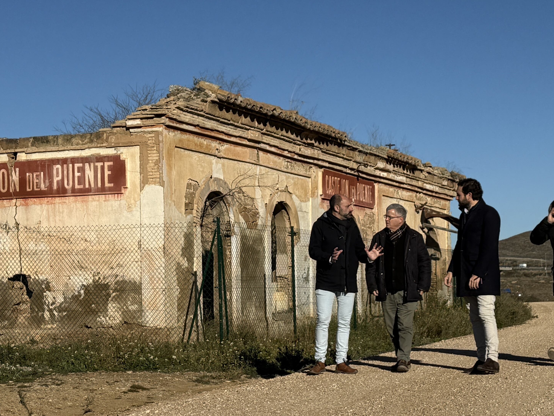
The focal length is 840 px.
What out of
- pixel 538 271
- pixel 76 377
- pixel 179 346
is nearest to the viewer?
pixel 76 377

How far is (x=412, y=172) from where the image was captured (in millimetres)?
25295

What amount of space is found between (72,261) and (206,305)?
2.74 m

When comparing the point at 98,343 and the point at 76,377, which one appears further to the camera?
the point at 98,343

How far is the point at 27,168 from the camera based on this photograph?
14.7m

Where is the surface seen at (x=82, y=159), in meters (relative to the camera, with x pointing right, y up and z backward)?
(-3.31, 0.83, -14.31)

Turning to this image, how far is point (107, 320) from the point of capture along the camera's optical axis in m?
13.9

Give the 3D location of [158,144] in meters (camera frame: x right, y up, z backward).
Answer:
(-1.97, 1.06, -13.99)

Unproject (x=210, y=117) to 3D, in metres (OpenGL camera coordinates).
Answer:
(-1.21, 1.65, -15.34)

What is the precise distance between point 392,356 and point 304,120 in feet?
27.5

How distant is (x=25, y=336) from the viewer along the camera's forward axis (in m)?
14.4

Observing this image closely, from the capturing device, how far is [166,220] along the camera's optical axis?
46.1ft

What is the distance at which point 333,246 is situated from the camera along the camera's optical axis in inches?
359

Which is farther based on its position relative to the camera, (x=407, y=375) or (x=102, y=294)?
(x=102, y=294)

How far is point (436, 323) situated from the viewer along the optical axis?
15.5m

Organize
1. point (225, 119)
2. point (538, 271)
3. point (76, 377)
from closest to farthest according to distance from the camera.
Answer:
point (76, 377) → point (225, 119) → point (538, 271)

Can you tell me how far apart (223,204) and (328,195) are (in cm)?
458

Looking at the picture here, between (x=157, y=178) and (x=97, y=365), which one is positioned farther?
(x=157, y=178)

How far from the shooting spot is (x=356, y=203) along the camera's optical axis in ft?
70.5

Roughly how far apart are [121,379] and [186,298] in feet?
12.3

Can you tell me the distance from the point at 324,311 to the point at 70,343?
20.6 ft

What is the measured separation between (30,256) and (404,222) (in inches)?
303

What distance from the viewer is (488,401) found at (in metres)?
7.26
